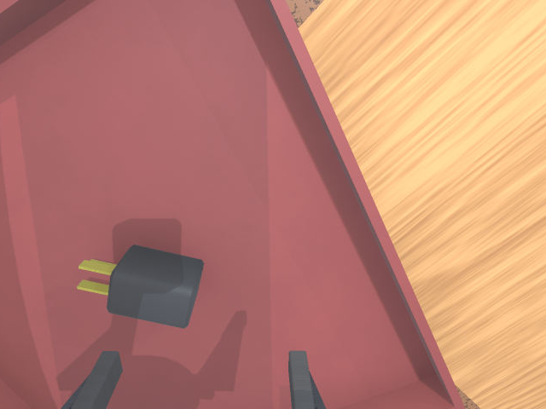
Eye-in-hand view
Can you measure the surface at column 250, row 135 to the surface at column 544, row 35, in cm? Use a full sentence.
The 3D distance between the surface at column 250, row 135 and the surface at column 544, row 35 comes to 14.2 centimeters.
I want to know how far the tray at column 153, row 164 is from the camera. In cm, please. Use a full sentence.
The tray at column 153, row 164 lies at roughly 18.2 centimeters from the camera.
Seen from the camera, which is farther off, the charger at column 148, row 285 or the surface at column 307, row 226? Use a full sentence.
As for the charger at column 148, row 285 and the surface at column 307, row 226, the farther away is the surface at column 307, row 226.
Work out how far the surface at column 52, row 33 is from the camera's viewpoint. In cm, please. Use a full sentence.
The depth of the surface at column 52, row 33 is 15.8 centimeters.
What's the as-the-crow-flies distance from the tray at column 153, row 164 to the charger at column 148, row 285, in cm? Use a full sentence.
The tray at column 153, row 164 and the charger at column 148, row 285 are 6.1 centimeters apart.
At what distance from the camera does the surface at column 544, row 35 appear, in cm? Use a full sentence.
The surface at column 544, row 35 has a depth from the camera of 16.8 centimeters.
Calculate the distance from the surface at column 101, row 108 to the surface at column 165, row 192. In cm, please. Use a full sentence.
As the crow flies, the surface at column 101, row 108 to the surface at column 165, row 192 is 5.2 centimeters.
